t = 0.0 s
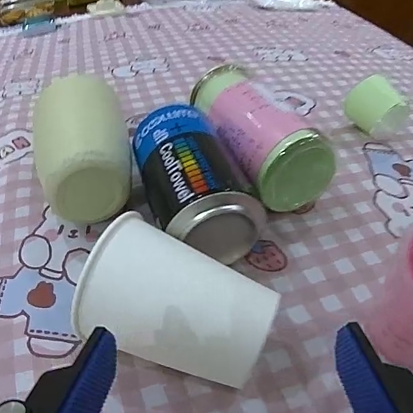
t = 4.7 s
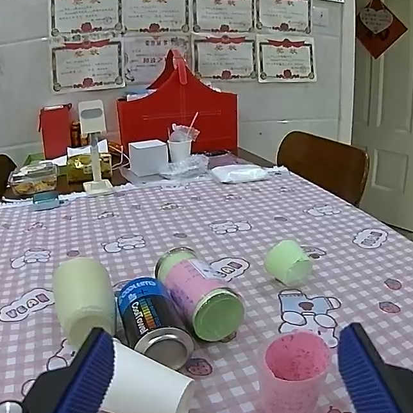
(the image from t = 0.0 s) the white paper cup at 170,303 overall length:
9 cm
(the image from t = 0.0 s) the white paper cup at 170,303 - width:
6 cm
